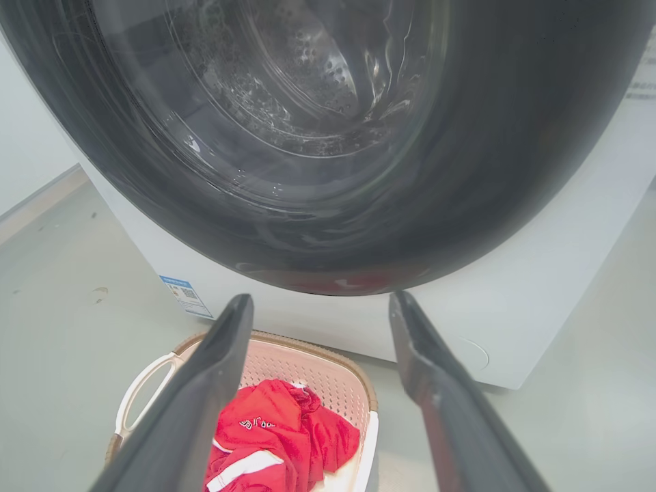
From this vantage point, how far off is the spot at pixel (x=87, y=398) in millimetres? Write numbers in words. Answer: five hundred twenty-eight millimetres
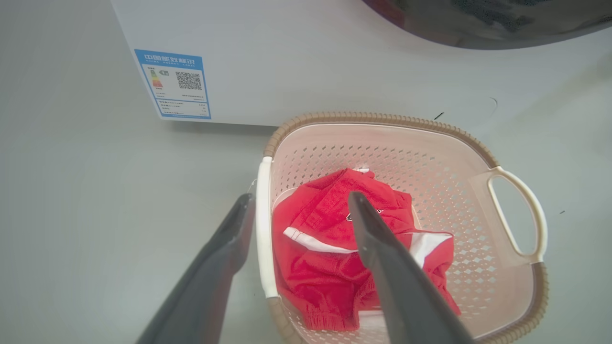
From this vantage point, how far off is the spot at pixel (x=392, y=122) in millimetres? Write numbers in words. Answer: two hundred seventy-six millimetres
